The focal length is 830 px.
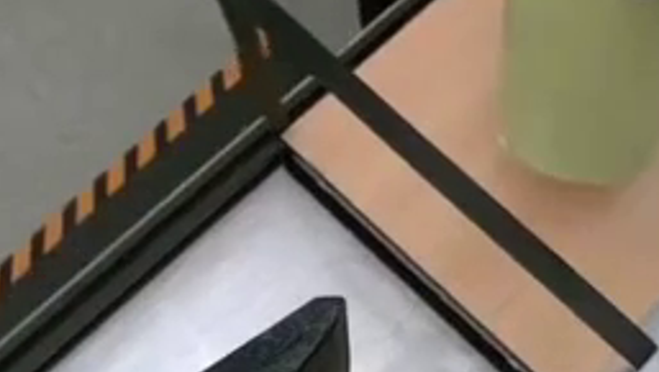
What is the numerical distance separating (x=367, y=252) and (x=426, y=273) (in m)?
0.060

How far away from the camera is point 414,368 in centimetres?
43.0

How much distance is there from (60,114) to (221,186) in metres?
1.086

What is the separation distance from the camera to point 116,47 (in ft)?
4.951

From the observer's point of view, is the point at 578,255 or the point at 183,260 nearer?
the point at 578,255

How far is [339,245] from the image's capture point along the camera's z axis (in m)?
0.458

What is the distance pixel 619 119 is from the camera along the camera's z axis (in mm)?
357

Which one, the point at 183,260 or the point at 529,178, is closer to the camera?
the point at 529,178

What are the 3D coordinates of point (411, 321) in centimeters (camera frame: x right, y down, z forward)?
(4.5, 7.2, 43.9)

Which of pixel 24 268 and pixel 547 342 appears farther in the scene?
pixel 24 268

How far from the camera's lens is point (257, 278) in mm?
456

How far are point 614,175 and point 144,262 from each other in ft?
0.801

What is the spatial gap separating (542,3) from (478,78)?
0.342 feet

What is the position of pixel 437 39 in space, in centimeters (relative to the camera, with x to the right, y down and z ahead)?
(5.9, -7.9, 44.5)

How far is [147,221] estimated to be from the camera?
0.453 meters

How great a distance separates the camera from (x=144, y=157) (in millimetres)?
1422

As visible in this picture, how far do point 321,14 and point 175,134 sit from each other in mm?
331

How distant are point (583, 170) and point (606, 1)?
0.310 feet

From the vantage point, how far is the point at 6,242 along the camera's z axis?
1.394 m

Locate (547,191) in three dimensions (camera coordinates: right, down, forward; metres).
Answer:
(0.111, 0.003, 0.409)

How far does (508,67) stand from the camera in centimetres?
37.3

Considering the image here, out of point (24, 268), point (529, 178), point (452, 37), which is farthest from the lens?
point (24, 268)

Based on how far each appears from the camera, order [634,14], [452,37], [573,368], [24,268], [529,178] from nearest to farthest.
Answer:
[634,14]
[573,368]
[529,178]
[452,37]
[24,268]
